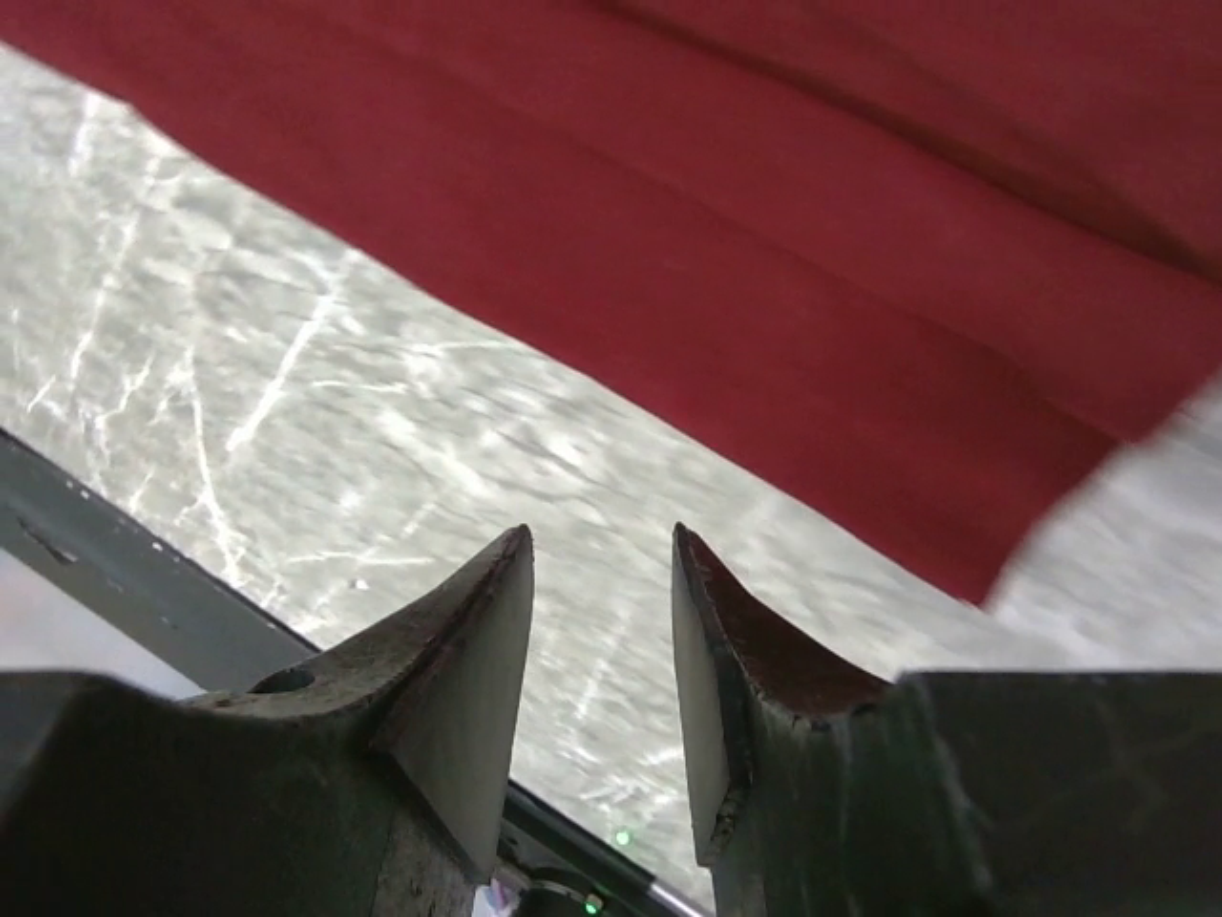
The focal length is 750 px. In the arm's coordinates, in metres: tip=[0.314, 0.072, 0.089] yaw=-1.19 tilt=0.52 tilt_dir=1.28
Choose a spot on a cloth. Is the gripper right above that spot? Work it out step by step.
Cloth: at (888, 247)
Spot straight below the gripper: (716, 395)
Gap right in the picture ~ 0.037 m
Gap up in the picture ~ 0.043 m
Picture right, in the arm's axes = (cos(yaw), sin(yaw)) = (cos(-1.19), sin(-1.19)) = (0.372, -0.928)
Picture up, in the arm's axes = (-sin(yaw), cos(yaw)) = (0.928, 0.372)
Move = gap right * picture right + gap up * picture up = 0.037 * (0.372, -0.928) + 0.043 * (0.928, 0.372) = (0.054, -0.018) m
New position = tip + move = (0.314, 0.072) + (0.054, -0.018) = (0.368, 0.054) m
Length of the move = sqrt(0.054**2 + (-0.018)**2) = 0.057 m
Lined up (within 0.02 m)? 0.057 >= 0.02, so no
